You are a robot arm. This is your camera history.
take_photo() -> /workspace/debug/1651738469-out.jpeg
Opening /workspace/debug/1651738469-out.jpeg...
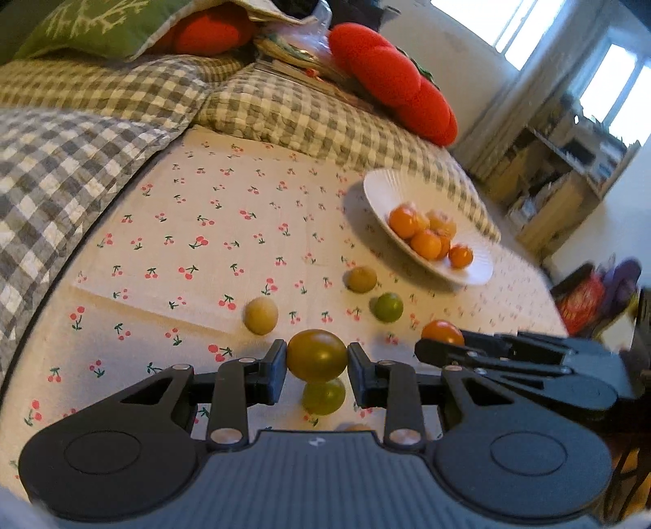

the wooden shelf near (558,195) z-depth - 57.8 in
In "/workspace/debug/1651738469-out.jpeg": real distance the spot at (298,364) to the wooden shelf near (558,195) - 85.3 in
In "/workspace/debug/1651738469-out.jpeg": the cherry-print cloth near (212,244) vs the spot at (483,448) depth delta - 8.4 in
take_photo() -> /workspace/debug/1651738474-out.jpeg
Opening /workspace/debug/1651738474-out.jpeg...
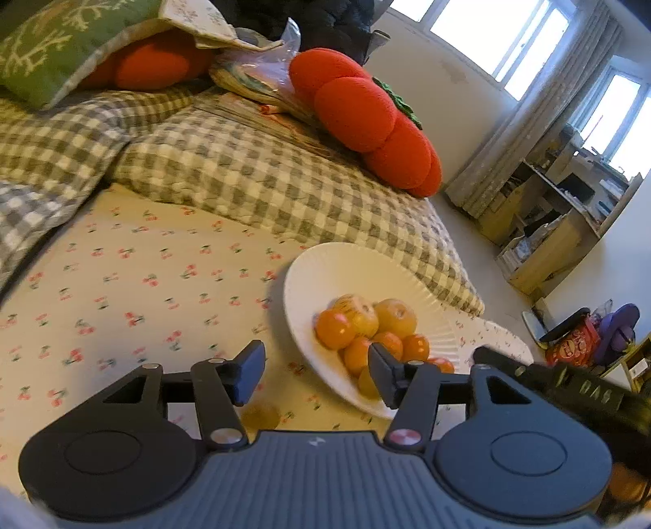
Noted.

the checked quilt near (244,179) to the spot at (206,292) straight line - 5.8 in
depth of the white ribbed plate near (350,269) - 13.7 in
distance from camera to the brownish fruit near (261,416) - 8.1 in
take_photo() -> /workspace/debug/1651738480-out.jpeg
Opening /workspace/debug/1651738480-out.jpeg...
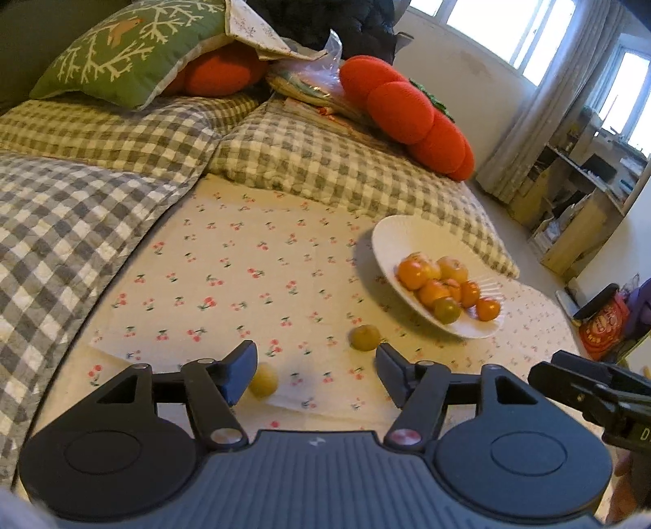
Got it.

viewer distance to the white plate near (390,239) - 15.4 in
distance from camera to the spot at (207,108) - 17.0 in
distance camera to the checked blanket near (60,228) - 7.9 in
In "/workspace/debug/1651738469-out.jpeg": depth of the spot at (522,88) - 61.2 in
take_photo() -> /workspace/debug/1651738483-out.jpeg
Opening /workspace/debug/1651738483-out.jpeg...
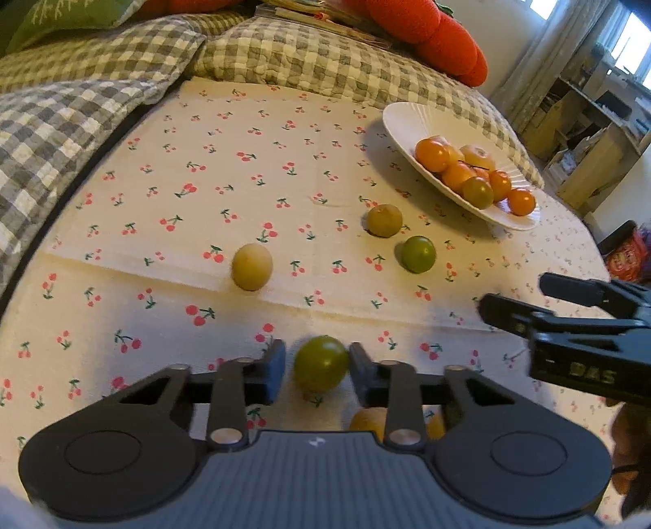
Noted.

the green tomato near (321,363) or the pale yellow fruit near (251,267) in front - the green tomato
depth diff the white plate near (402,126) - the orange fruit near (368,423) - 6.3 in
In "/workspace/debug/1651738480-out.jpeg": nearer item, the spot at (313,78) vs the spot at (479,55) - the spot at (313,78)
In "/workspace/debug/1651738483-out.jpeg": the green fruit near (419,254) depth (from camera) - 8.5 in
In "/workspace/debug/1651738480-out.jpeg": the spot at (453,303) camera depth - 12.0 in
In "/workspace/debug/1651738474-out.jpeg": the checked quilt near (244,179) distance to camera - 13.5 in
